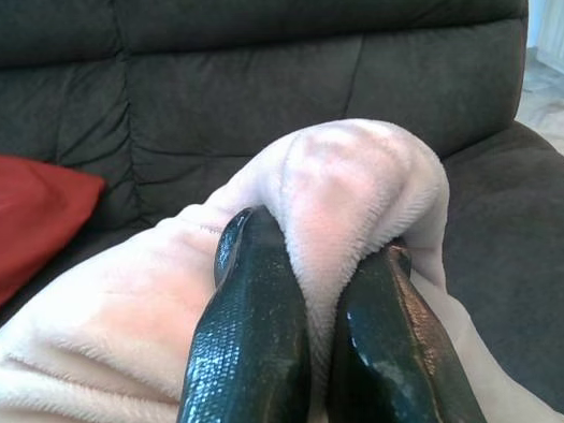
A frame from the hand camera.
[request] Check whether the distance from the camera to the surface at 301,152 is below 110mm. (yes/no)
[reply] Yes
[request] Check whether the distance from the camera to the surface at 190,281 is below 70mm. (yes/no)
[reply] No
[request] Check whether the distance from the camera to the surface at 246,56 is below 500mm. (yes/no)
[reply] No
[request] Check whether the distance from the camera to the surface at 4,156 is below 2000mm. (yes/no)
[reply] Yes
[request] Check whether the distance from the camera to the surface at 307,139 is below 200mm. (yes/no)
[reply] Yes
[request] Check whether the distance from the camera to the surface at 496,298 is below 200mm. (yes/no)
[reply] No
